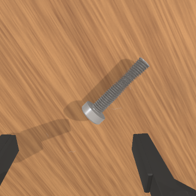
**Question:** to get to the bolt @ (112, 93), which way does the gripper go and how far on each axis
Roughly is fine.
**Answer:** To get to the bolt @ (112, 93): 3 cm right, 1 cm up and 4 cm forward.

